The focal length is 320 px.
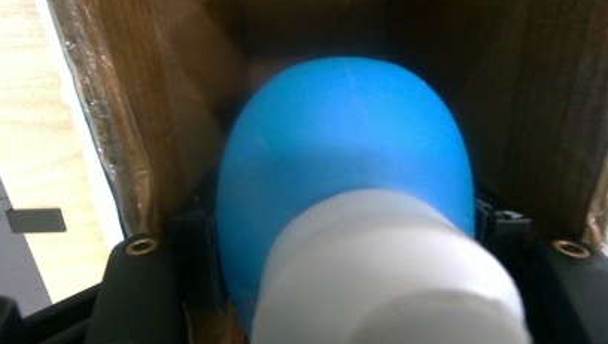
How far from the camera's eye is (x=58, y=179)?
255 mm

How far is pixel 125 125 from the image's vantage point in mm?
64

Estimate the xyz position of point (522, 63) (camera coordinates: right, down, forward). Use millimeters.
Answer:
(56, -28, 82)

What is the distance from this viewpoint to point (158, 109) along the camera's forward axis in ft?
0.259

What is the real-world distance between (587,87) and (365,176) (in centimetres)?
4.7

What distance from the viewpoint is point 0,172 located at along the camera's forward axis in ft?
0.836

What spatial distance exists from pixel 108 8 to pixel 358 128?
0.055 metres

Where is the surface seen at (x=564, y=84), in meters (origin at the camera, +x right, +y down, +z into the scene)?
(0.057, -0.019, 0.070)

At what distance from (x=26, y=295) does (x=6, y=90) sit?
7.47 inches

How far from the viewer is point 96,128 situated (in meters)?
0.060

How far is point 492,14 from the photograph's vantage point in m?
0.094

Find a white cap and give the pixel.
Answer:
(389, 285)

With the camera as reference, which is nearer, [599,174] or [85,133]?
[599,174]

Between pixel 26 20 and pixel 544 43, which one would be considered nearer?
pixel 544 43

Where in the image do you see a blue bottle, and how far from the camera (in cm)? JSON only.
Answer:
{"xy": [344, 143], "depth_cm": 7.3}

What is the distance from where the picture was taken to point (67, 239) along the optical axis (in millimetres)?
272

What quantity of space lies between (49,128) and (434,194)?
0.279m

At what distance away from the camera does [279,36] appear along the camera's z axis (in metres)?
0.204

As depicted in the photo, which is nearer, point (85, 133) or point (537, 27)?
point (537, 27)
